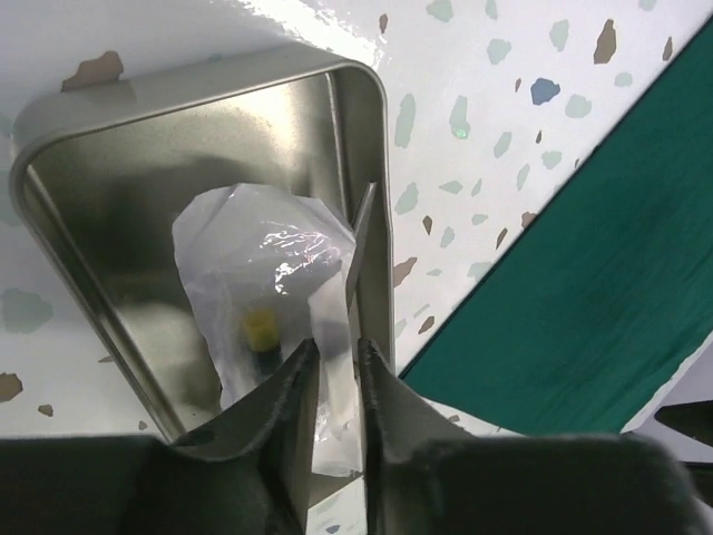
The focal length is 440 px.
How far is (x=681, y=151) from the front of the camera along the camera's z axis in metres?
0.283

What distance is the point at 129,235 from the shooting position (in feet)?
0.414

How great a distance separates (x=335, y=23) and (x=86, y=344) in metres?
0.125

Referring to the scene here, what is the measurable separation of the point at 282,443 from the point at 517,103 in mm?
169

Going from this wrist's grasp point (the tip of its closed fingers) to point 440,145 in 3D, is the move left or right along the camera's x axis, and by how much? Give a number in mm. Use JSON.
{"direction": "right", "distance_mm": 39}

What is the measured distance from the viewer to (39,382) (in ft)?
0.445

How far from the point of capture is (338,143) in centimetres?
14.7

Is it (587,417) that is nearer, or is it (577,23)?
(577,23)

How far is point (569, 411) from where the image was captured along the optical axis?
47.0 cm

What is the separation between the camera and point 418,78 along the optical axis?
0.151 meters

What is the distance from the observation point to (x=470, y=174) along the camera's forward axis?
19.1 cm

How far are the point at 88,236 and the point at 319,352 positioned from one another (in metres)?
0.073

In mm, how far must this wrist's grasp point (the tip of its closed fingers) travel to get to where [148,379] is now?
72

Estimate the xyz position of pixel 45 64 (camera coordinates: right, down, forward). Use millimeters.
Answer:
(-72, -47, 97)

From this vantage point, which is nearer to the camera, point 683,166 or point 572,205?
point 572,205

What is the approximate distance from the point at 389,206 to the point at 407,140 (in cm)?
2.8

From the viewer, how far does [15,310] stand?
0.121 meters

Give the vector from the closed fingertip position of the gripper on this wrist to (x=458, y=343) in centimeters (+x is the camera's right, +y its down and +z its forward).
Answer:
(6.5, 1.9, 11.3)

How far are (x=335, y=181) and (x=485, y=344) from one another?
17.3cm

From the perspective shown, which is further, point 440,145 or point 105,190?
point 440,145

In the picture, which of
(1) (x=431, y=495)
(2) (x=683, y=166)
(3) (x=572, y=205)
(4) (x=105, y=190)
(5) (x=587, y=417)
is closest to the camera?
(1) (x=431, y=495)

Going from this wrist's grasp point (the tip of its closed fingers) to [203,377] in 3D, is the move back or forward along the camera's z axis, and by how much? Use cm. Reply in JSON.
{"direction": "forward", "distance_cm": 2.2}

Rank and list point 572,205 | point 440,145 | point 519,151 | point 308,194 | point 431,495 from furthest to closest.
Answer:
point 572,205, point 519,151, point 440,145, point 308,194, point 431,495

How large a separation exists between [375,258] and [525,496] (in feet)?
0.467

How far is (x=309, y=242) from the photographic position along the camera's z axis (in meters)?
0.121

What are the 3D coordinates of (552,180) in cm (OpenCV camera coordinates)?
(9.9, -4.8, 22.6)

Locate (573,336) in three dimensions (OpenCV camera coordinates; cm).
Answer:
(17.2, 5.3, 35.5)
